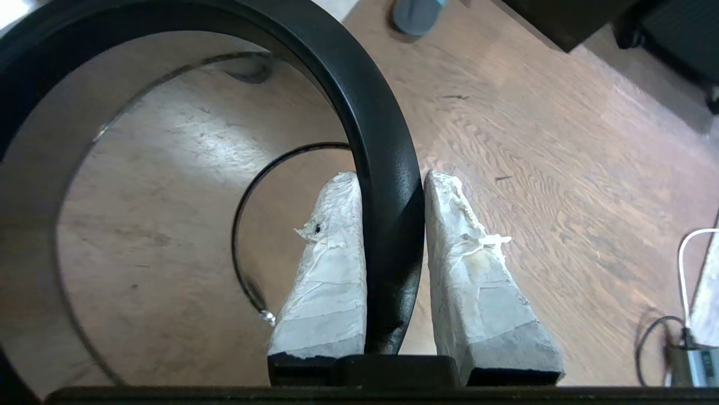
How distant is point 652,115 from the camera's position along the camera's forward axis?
3.349 ft

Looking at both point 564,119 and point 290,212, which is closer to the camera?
point 290,212

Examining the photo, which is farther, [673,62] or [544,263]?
[673,62]

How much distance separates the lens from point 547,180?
36.39 inches

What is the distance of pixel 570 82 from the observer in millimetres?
989

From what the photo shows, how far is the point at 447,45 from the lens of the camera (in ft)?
3.060

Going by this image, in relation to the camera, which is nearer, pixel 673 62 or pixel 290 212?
pixel 290 212

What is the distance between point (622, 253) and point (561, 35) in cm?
60.0

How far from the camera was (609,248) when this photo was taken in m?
0.927

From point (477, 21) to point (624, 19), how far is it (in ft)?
1.468

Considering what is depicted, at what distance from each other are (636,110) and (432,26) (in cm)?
63.4

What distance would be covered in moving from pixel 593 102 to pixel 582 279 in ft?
1.588

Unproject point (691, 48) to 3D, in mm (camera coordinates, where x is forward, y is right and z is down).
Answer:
(982, 900, -427)

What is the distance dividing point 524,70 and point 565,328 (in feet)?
2.180

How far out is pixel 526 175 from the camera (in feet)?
3.001

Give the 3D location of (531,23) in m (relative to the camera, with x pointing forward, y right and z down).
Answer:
(0.994, 0.468, -0.499)

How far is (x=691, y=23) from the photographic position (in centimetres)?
93.0

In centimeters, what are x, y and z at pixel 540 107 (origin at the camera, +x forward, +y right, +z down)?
(95.7, 47.3, -25.7)

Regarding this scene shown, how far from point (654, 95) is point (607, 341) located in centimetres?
70.7

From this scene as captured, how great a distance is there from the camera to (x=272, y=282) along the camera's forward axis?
78.1 cm

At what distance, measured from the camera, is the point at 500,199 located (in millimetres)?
891
